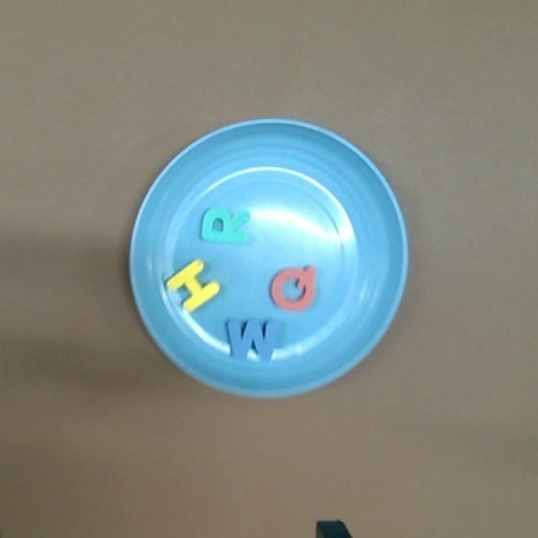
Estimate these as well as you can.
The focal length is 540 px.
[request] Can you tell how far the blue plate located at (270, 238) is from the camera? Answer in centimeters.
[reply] 39.8 centimeters
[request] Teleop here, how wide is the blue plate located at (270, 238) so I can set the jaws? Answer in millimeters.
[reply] 196 millimeters
